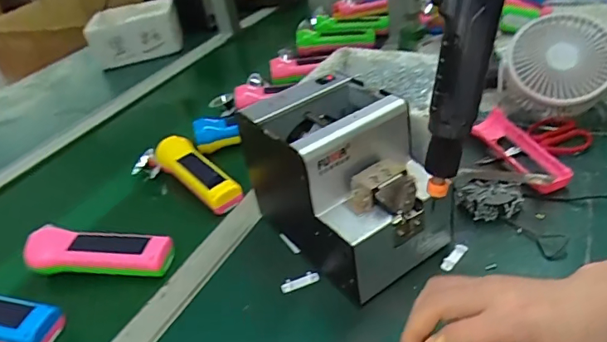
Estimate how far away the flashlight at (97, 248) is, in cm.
54.1
